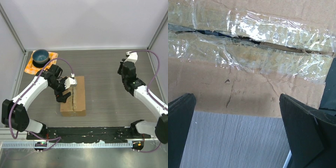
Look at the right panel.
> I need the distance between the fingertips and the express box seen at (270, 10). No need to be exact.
9 centimeters
